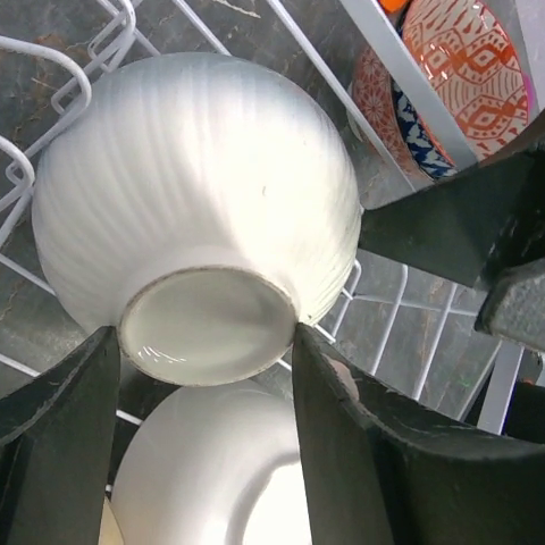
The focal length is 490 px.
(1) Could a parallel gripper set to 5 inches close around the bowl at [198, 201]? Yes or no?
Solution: Yes.
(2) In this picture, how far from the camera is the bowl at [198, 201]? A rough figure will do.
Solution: 13 centimeters.
